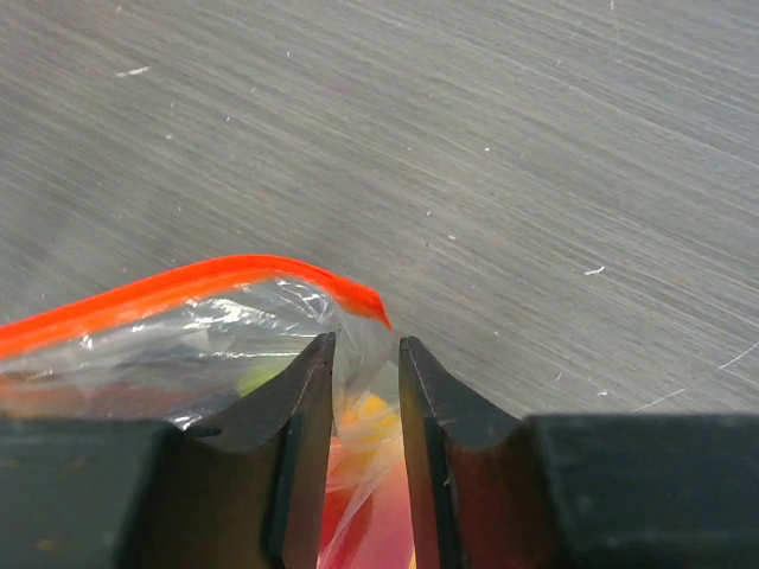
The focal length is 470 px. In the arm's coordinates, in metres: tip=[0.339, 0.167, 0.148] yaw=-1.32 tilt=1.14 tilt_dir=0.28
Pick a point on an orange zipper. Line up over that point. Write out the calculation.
Orange zipper: pixel (103, 314)
Spot straight below the gripper: (382, 377)
Offset right in the picture ≈ -0.176 m
Offset up in the picture ≈ 0.039 m
Picture right, in the arm's axes = (cos(yaw), sin(yaw)) = (cos(-1.32), sin(-1.32)) = (0.248, -0.969)
Picture up, in the arm's axes = (-sin(yaw), cos(yaw)) = (0.969, 0.248)
Move = offset right × picture right + offset up × picture up = -0.176 × (0.248, -0.969) + 0.039 × (0.969, 0.248) = (-0.006, 0.180) m
Goal = tip + move = (0.339, 0.167) + (-0.006, 0.180) = (0.333, 0.347) m
Length of the move = √((-0.006)² + 0.180²) = 0.180 m
Already lined up (within 0.02 m)? 0.180 ≥ 0.02, so no
